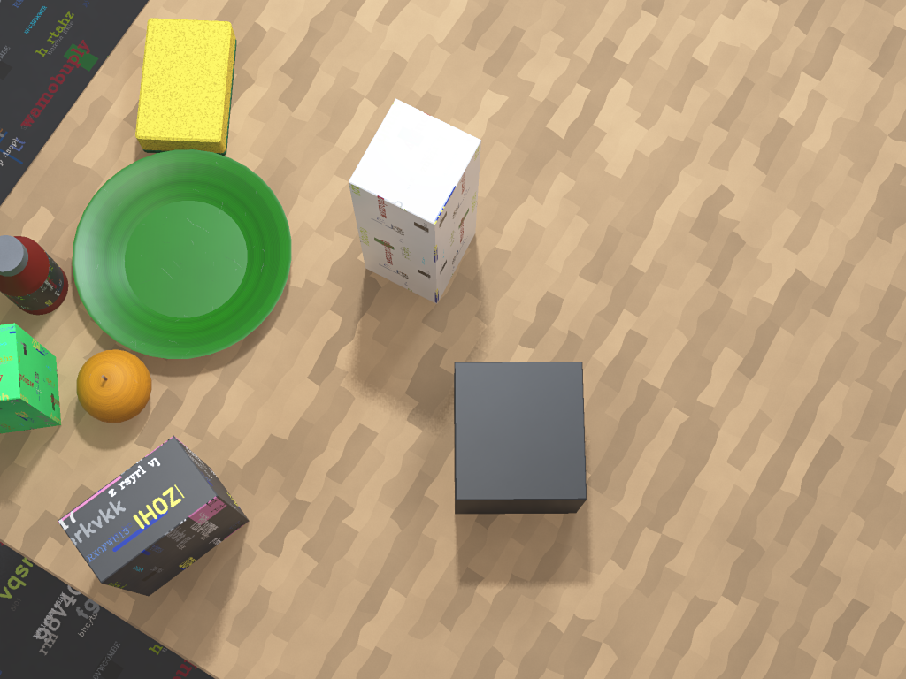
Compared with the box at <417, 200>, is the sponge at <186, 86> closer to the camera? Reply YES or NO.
NO.

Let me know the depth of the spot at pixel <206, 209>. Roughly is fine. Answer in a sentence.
The distance from the camera to the spot at pixel <206, 209> is 1194 mm.

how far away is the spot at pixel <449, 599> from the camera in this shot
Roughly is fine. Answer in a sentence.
Seen from the camera, the spot at pixel <449, 599> lies at a depth of 1120 mm.

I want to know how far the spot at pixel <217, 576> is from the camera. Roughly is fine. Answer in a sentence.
Measured from the camera, the spot at pixel <217, 576> is 1123 mm away.

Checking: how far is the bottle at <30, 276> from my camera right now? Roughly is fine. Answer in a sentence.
From the lens, the bottle at <30, 276> is about 1104 mm away.

